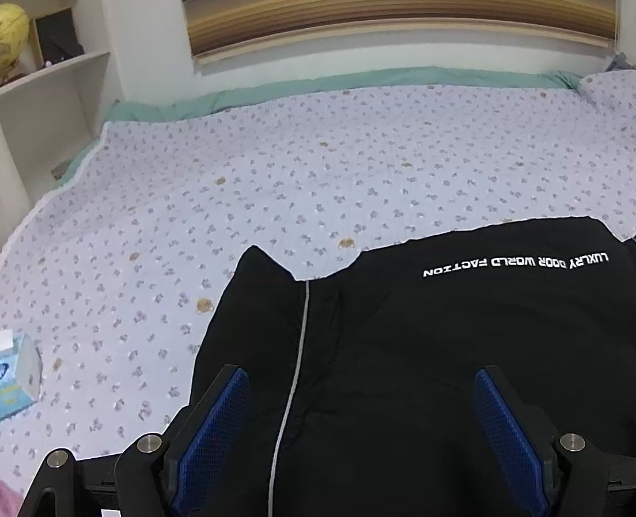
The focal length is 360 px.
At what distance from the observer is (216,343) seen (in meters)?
0.253

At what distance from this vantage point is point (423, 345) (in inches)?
8.13

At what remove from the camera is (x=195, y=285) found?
429 millimetres

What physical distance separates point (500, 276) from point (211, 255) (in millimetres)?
367

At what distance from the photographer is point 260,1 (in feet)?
2.659

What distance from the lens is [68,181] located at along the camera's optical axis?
0.781 metres

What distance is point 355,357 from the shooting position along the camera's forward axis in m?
0.222

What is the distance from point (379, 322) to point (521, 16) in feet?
3.489

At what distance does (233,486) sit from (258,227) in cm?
37.9

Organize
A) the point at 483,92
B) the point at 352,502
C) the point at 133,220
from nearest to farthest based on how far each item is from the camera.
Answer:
the point at 352,502
the point at 133,220
the point at 483,92

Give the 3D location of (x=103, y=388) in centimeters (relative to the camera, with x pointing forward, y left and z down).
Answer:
(31.9, 23.8, 13.6)

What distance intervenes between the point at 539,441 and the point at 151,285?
1.538ft

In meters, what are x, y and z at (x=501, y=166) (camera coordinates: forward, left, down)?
(0.551, -0.316, -0.165)

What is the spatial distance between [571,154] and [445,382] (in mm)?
635

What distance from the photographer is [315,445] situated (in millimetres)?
178

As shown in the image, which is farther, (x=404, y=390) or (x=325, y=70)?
(x=325, y=70)

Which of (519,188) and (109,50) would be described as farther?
(109,50)

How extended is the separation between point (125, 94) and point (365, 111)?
84.6cm

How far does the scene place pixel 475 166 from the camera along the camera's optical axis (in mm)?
560

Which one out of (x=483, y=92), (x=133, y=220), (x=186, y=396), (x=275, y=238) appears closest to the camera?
(x=186, y=396)

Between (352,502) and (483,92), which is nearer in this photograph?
(352,502)

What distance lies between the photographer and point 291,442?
0.188 m

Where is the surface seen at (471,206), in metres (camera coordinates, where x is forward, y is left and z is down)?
(0.479, -0.220, -0.078)
